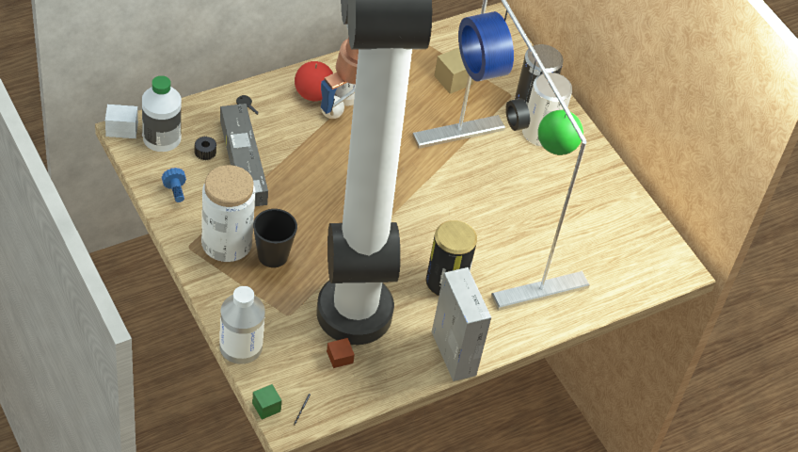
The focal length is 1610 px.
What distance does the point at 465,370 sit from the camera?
2430 mm

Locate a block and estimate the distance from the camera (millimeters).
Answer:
(266, 401), 2349 millimeters

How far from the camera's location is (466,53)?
252.7 centimetres

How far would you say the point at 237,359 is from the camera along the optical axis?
2.41 m

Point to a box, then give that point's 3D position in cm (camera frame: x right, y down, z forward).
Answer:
(244, 147), at (-25.4, -12.9, 264.4)

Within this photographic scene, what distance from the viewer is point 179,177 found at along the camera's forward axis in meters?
2.60

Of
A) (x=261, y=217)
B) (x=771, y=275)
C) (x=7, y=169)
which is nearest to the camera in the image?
(x=7, y=169)

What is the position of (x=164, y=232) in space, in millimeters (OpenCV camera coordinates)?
(-374, 10, 2564)

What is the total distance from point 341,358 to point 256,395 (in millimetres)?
147

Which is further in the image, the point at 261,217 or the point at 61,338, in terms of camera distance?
the point at 261,217

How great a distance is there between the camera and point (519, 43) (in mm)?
2919

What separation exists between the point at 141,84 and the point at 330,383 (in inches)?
35.48

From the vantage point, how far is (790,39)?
2.29 meters

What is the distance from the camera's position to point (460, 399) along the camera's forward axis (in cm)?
323.7

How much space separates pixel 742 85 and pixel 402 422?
3.631 feet

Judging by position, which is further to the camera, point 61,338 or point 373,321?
point 373,321

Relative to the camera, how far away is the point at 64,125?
9.966 ft

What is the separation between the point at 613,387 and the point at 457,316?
32.26 inches

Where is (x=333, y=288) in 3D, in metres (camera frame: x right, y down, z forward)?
(-0.101, 0.097, 2.486)
